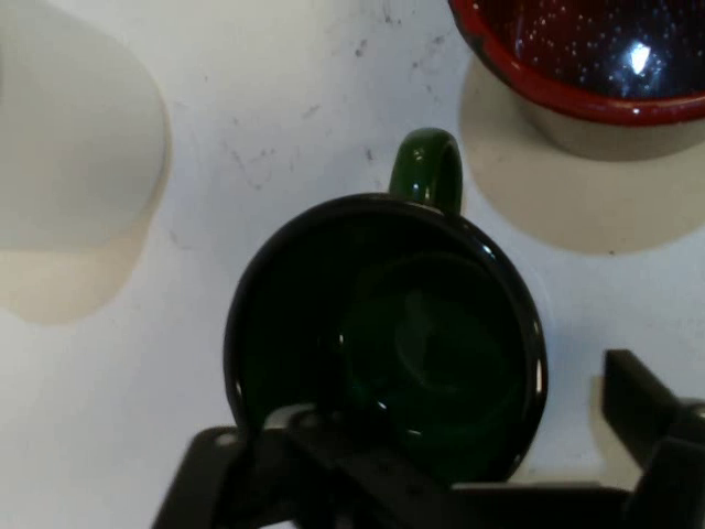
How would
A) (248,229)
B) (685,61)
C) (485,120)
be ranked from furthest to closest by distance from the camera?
1. (248,229)
2. (485,120)
3. (685,61)

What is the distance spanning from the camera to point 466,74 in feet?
0.821

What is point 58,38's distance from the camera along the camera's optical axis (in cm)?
23.5

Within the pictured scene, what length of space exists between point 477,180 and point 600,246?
4.9cm

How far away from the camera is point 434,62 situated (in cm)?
25.4

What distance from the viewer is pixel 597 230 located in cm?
23.4

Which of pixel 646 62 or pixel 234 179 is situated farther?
pixel 234 179

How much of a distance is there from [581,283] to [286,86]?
14.0 cm

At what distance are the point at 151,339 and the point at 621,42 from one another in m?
0.221

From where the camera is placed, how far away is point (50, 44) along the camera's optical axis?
0.228 meters

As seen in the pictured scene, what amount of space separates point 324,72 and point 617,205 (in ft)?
0.406

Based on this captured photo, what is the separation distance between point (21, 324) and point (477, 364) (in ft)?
0.736

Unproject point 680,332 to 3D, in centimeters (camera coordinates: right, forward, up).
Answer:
(10.9, 22.5, -2.3)

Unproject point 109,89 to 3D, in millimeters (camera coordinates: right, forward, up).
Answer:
(-93, 256, 67)

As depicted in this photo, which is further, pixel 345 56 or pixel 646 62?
pixel 345 56

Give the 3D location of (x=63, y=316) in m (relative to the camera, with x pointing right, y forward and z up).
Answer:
(-0.134, 0.312, -0.025)

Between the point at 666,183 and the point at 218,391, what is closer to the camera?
the point at 666,183

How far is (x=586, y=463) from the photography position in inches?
9.22

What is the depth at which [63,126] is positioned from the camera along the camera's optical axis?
23.1cm

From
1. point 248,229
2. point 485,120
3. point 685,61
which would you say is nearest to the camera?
point 685,61

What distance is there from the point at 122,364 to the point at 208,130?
0.111m

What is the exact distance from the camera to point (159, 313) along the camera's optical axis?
0.294 meters

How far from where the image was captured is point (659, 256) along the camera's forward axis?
0.746 ft
